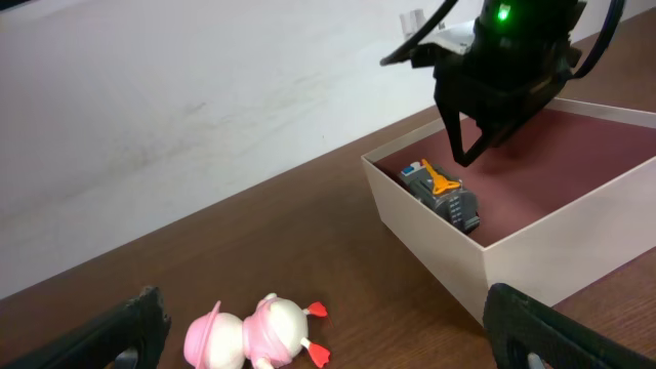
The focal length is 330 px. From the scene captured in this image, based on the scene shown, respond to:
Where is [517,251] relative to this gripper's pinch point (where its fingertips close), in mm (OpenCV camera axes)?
(122, 9, 119)

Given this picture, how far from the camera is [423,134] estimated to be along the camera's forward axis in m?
0.38

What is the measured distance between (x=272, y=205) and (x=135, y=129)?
0.836ft

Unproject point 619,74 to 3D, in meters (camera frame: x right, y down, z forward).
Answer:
(0.461, -0.177, 0.524)

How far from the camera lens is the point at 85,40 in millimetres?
477

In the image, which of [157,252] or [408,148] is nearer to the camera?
[408,148]

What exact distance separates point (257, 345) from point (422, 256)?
6.62 inches

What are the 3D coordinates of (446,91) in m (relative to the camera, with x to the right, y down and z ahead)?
(0.092, -0.074, 0.261)

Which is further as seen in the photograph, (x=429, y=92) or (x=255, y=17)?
(x=429, y=92)

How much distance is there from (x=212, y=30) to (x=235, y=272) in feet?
1.21

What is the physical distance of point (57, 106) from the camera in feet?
1.64

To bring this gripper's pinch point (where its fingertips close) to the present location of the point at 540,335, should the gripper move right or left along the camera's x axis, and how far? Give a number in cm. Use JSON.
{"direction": "right", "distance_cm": 4.7}

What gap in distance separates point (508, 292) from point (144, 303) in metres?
0.09

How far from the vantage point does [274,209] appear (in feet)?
1.73

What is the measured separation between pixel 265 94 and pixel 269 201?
18.5cm

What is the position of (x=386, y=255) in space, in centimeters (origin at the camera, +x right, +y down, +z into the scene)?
(6.1, 7.5, 35.8)

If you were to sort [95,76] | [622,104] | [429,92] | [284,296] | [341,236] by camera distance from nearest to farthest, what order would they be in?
[284,296] → [341,236] → [622,104] → [95,76] → [429,92]

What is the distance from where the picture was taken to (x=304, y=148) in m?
0.63

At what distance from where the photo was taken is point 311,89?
594mm

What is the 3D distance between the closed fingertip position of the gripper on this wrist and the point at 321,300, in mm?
254

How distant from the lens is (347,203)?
472 millimetres

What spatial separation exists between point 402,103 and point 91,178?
22.43 inches

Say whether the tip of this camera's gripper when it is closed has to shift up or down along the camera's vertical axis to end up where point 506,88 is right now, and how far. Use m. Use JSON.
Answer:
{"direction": "up", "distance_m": 0.103}

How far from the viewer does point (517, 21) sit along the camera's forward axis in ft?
0.70

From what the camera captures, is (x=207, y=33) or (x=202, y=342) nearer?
(x=202, y=342)

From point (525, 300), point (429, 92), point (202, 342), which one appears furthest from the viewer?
point (429, 92)

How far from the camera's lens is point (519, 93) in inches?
9.09
